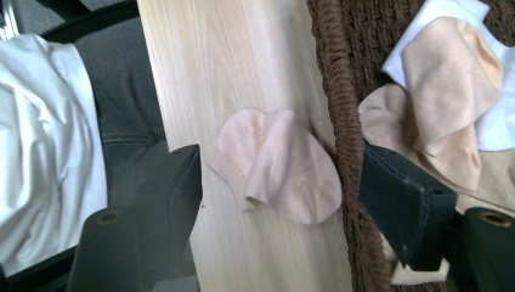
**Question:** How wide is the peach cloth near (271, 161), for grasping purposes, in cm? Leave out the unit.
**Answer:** 9.7

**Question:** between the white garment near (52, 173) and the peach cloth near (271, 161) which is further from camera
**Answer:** white garment

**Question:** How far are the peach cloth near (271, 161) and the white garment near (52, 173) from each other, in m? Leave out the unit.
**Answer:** 0.257

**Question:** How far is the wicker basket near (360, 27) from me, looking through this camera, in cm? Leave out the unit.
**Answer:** 23.6

